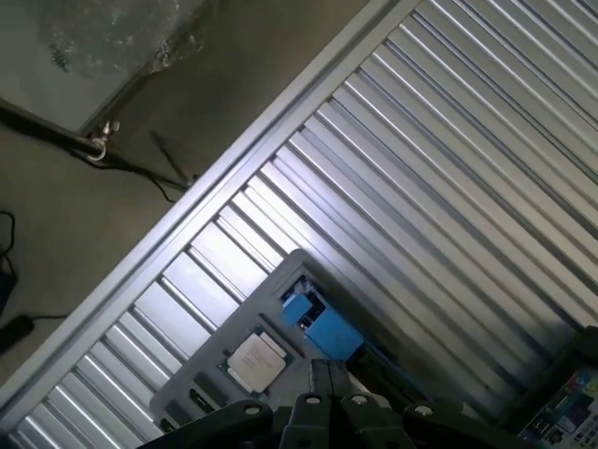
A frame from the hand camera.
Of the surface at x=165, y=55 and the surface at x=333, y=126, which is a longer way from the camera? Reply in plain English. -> Checking the surface at x=165, y=55 against the surface at x=333, y=126, the farther from the camera turns out to be the surface at x=165, y=55.
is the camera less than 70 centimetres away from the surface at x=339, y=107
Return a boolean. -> true
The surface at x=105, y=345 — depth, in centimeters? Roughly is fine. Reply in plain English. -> Relative to the camera, the surface at x=105, y=345 sits at a depth of 35 centimetres.
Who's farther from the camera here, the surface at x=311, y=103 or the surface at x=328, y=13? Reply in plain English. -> Looking at the surface at x=311, y=103 and the surface at x=328, y=13, the one further back is the surface at x=328, y=13.
